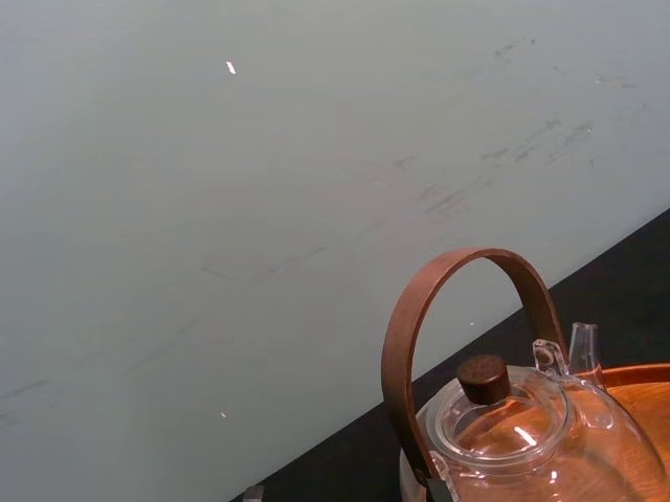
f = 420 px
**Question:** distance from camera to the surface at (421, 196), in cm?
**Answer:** Roughly 42.6 cm.

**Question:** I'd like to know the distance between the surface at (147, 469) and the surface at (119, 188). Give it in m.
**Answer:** Roughly 0.280 m.

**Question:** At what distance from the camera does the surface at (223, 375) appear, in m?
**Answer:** Roughly 0.412 m.

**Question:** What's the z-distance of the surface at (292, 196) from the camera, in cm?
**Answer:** Roughly 39.3 cm.

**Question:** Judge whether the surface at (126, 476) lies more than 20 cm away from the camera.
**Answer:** Yes.

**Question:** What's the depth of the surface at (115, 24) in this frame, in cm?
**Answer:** Roughly 33.4 cm.

